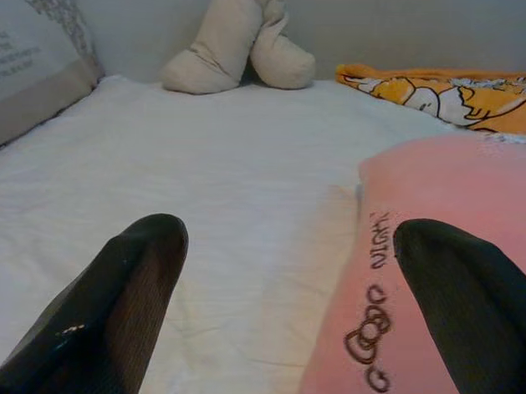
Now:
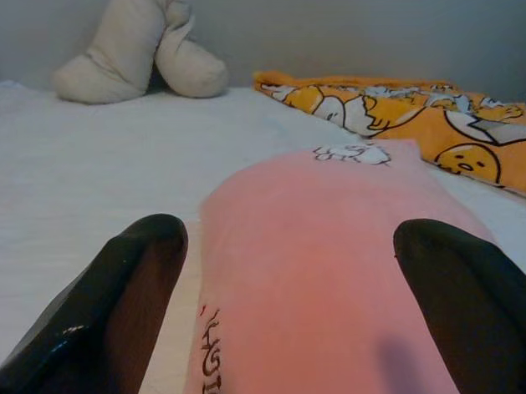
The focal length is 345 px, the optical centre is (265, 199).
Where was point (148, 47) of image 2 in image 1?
[246, 41]
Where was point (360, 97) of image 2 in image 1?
[454, 88]
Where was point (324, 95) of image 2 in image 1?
[416, 86]
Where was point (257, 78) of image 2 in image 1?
[340, 71]
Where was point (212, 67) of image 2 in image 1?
[304, 60]
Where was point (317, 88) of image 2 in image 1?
[406, 80]
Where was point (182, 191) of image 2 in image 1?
[310, 169]
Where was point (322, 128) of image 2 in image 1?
[418, 118]
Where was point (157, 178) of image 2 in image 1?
[283, 157]
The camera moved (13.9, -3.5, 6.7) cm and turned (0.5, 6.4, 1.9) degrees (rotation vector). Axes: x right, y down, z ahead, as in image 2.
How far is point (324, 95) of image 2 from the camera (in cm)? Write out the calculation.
Same point in image 1: (416, 86)
Lens distortion: small
Without the rotation = (416, 86) rotated by (-0.5, -6.4, -1.9) degrees = (368, 90)
Disparity in x = 368 - 324 = 44 px
Pixels from centre = 368 - 265 = 103 px
Depth = (focal length · move right - pixels from centre · move ahead) / disparity = (345 · 13.9 - 103 · 6.7) / 44 = (4795.5 - 690.1) / 44 = 4105.4 / 44 = 93.3 cm
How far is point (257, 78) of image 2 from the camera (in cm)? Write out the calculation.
Same point in image 1: (340, 71)
Lens distortion: small
Without the rotation = (340, 71) rotated by (-0.5, -6.4, -1.9) degrees = (296, 75)
Disparity in x = 296 - 257 = 39 px
Pixels from centre = 296 - 265 = 31 px
Depth = (focal length · move right - pixels from centre · move ahead) / disparity = (345 · 13.9 - 31 · 6.7) / 39 = (4795.5 - 207.7) / 39 = 4587.8 / 39 = 117.6 cm
